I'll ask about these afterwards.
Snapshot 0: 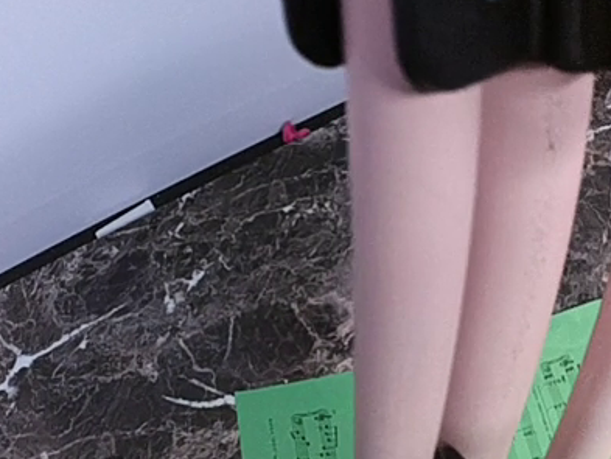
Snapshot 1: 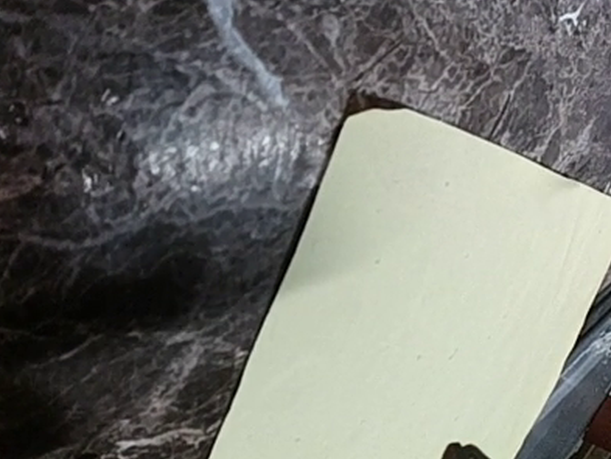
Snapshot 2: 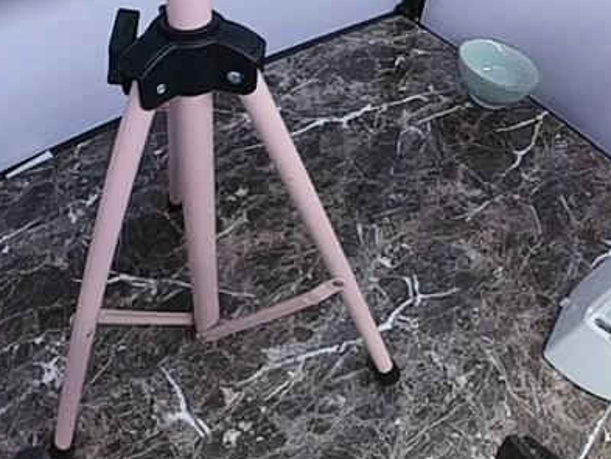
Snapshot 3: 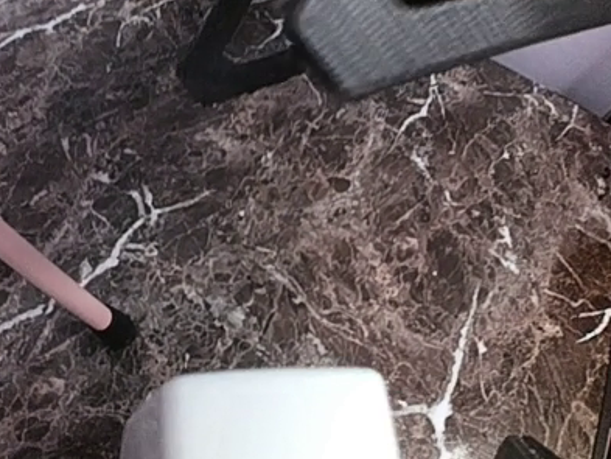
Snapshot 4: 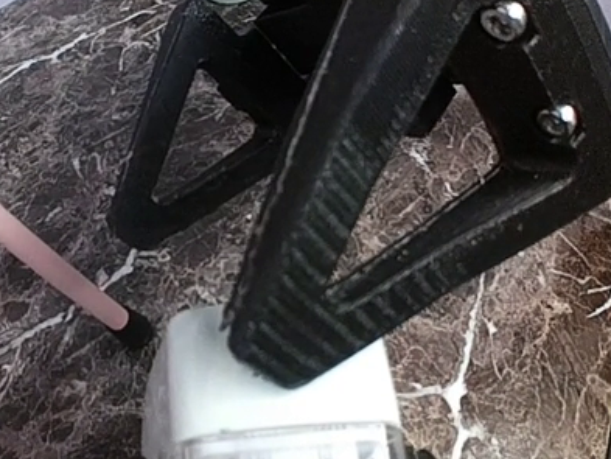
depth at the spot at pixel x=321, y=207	72 mm
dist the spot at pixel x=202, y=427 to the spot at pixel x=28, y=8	616 mm
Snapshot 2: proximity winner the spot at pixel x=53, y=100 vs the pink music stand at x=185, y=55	the pink music stand at x=185, y=55
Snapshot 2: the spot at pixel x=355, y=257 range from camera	517 mm
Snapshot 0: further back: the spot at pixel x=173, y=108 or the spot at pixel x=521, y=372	the spot at pixel x=173, y=108
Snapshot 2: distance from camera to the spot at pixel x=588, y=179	630 mm
